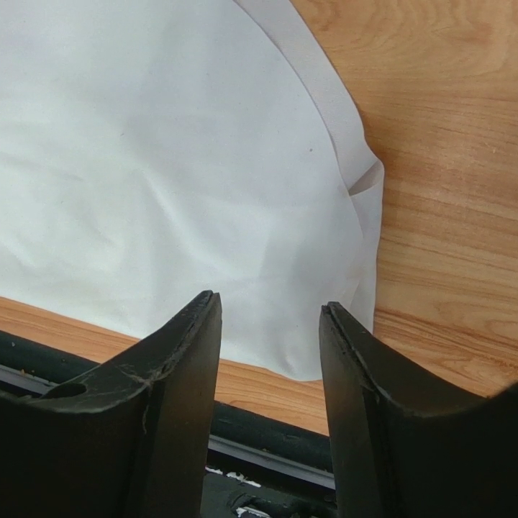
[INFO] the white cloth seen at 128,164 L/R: left
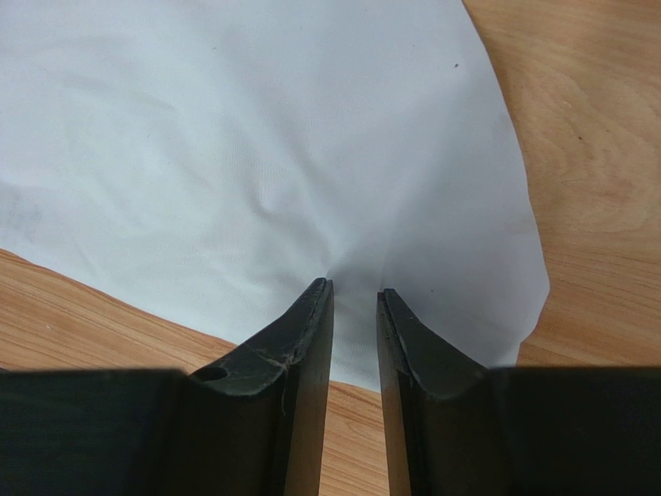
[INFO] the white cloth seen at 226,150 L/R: left
